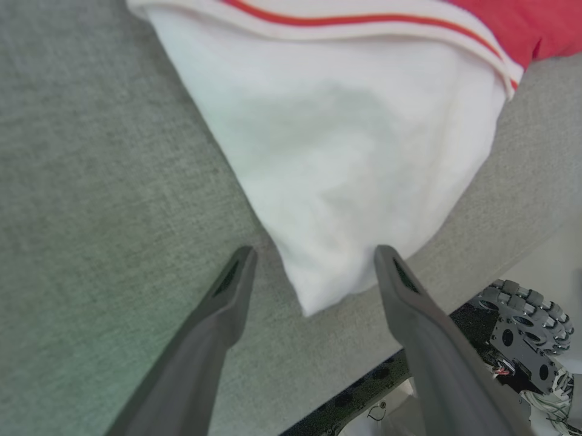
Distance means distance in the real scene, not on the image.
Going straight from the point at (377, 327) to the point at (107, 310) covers 101 millimeters.
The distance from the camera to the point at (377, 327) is 126 millimeters.
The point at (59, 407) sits 77 millimeters from the camera.
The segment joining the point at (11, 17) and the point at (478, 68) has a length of 144 millimeters.
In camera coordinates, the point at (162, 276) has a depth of 83 millimeters.
